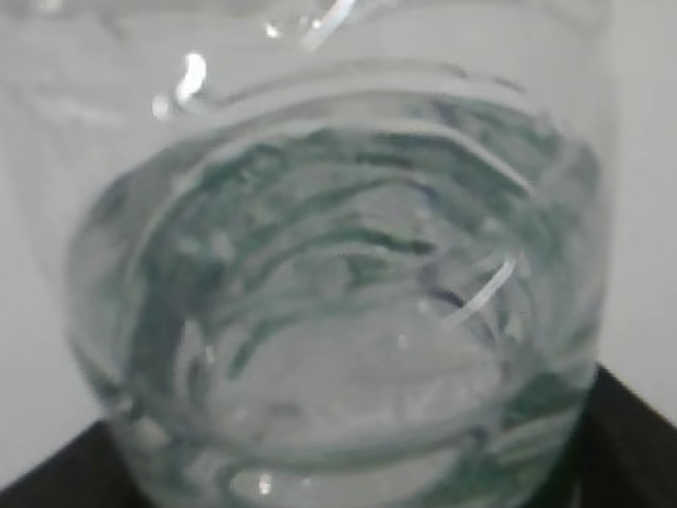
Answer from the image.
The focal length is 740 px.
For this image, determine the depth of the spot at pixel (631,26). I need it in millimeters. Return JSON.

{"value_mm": 334}

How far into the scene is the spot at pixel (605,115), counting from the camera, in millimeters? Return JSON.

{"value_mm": 286}

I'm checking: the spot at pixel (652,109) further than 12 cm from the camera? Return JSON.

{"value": true}

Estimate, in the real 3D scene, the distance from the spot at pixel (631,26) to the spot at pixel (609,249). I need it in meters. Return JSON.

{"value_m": 0.155}

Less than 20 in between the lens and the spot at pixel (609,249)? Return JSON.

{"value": true}

